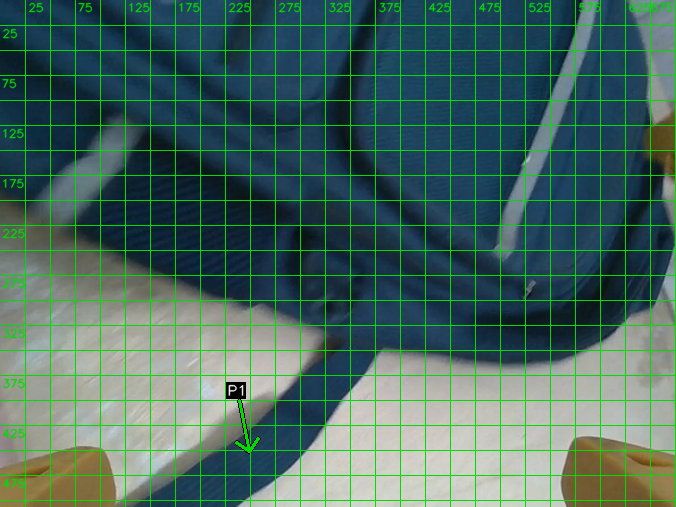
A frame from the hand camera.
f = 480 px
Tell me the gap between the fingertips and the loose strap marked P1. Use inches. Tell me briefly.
The distance from the fingertips to the loose strap marked P1 is 4.5 inches.
